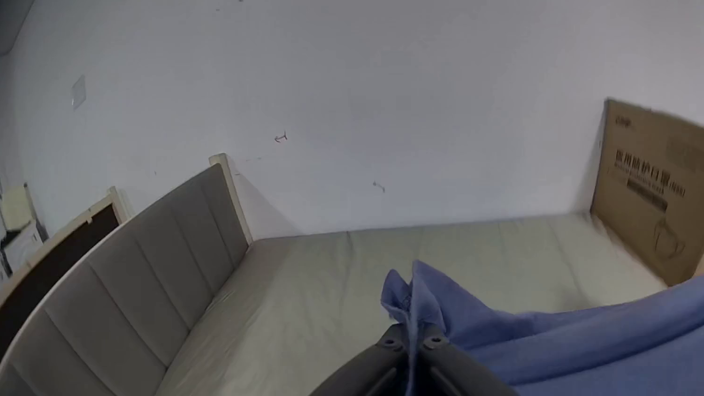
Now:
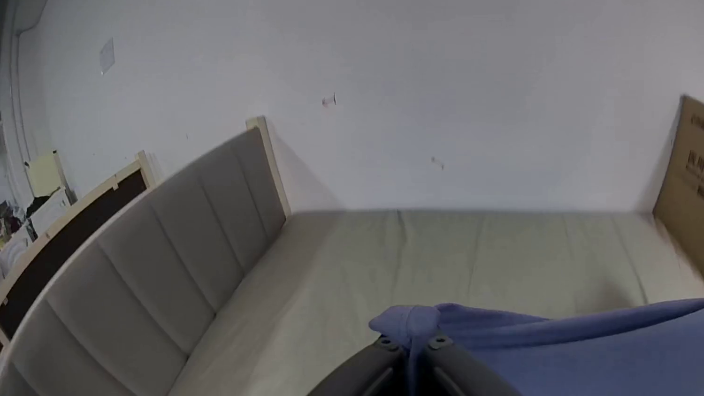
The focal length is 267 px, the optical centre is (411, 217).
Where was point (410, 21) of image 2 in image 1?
[347, 63]
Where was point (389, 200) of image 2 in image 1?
[339, 223]
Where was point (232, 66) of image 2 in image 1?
[195, 107]
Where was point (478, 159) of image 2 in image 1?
[415, 180]
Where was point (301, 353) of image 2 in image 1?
[266, 357]
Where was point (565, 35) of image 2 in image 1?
[485, 62]
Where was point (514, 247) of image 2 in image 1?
[451, 254]
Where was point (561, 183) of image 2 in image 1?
[494, 194]
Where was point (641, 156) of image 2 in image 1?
[570, 161]
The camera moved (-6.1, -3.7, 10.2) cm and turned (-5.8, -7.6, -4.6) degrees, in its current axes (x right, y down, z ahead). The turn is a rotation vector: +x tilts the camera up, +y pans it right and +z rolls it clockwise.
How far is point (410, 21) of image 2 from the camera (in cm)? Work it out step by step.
Same point in image 1: (347, 63)
Lens distortion: too large to triangulate
Depth by eye ≈ 61.6 cm
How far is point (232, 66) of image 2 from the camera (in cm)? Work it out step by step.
Same point in image 1: (195, 107)
Lens distortion: too large to triangulate
Depth by eye ≈ 69.4 cm
